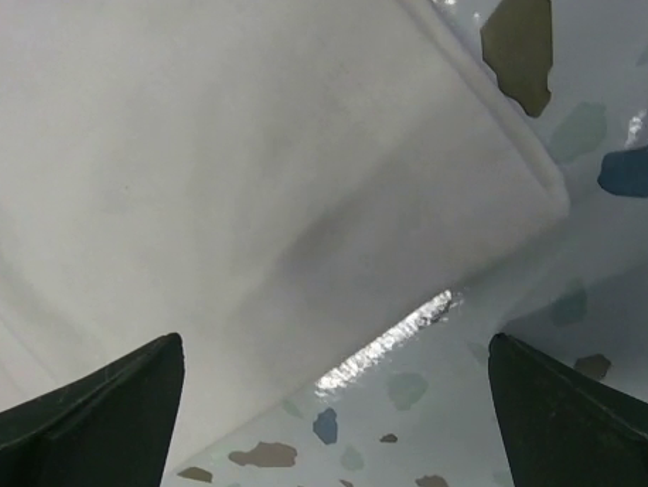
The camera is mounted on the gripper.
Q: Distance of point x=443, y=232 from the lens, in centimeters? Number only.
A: 14.1
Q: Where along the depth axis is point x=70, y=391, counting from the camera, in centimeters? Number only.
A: 10.2
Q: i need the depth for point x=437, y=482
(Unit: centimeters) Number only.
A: 17.4
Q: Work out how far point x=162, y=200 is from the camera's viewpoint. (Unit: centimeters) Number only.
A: 17.2
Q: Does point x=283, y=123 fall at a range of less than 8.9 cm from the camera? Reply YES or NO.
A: NO.
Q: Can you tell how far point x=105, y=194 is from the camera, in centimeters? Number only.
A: 17.9
